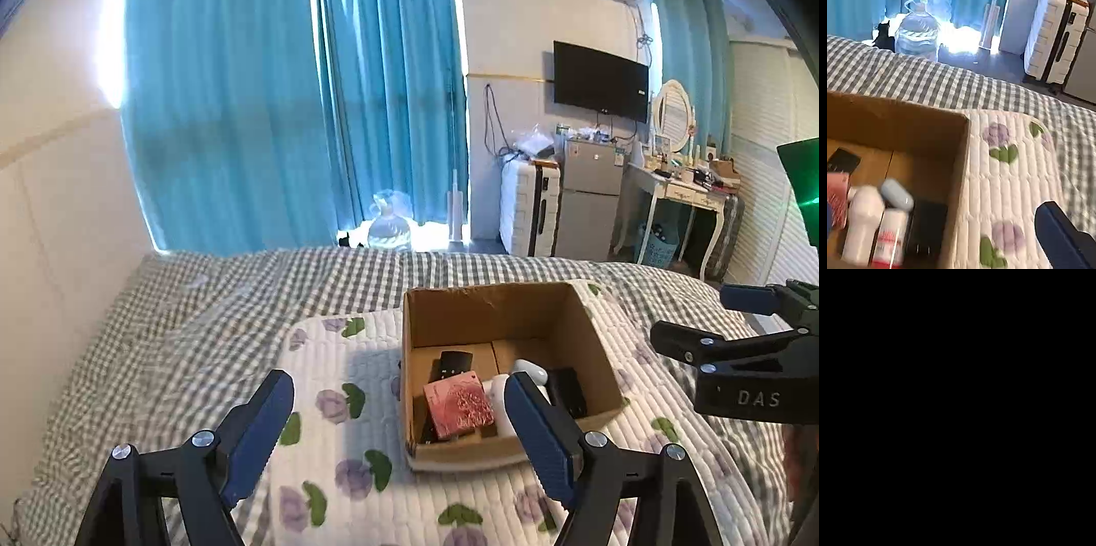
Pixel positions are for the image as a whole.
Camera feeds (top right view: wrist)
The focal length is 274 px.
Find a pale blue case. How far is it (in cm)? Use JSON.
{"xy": [897, 194], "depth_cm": 30.5}
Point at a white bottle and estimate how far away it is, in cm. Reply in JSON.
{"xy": [862, 222], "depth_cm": 29.1}
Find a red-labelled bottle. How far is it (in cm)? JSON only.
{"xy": [891, 238], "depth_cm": 27.7}
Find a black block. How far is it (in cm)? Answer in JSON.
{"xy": [928, 233], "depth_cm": 28.7}
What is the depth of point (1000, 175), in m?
0.369
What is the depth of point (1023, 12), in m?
1.754
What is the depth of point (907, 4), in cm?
145.6
